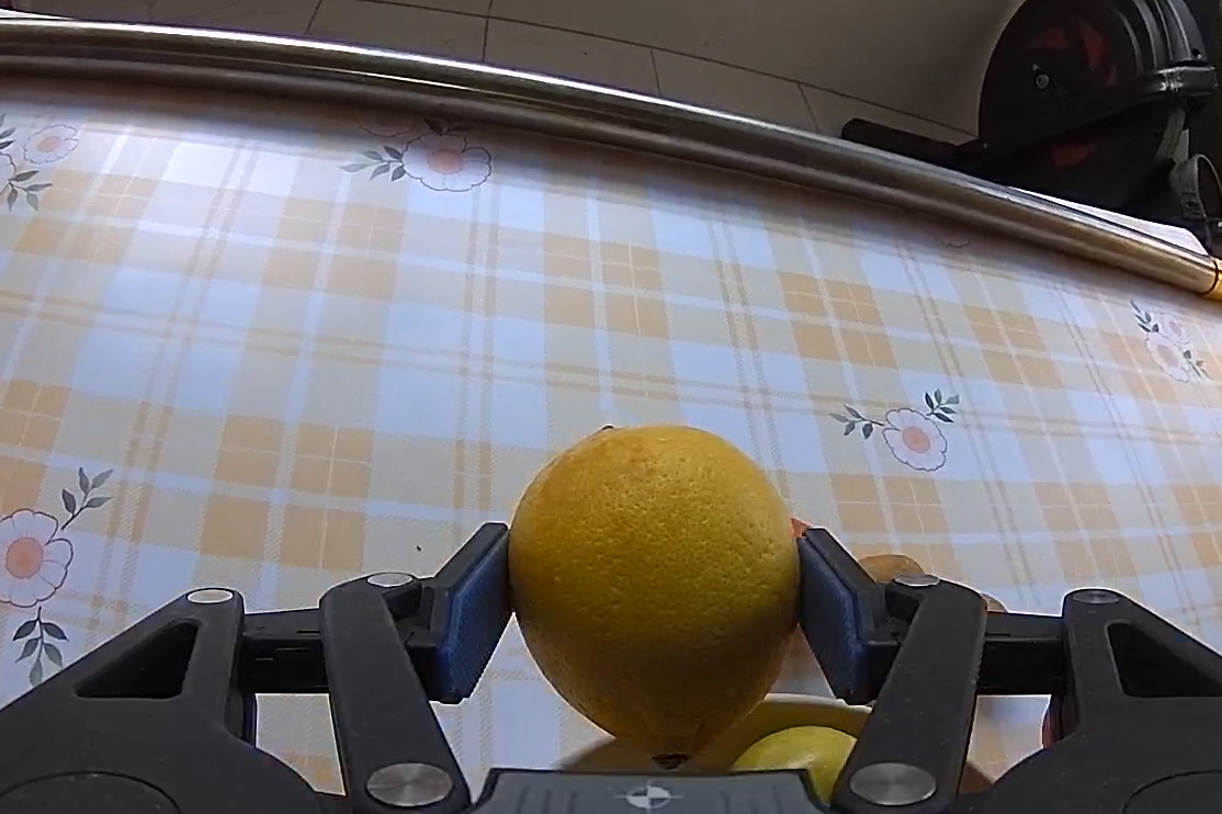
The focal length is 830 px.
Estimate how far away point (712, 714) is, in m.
0.118
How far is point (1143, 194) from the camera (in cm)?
105.3
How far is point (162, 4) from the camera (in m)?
1.108
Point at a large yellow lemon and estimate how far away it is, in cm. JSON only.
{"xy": [651, 545], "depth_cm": 11.6}
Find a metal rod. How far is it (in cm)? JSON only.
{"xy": [145, 55], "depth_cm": 30.3}
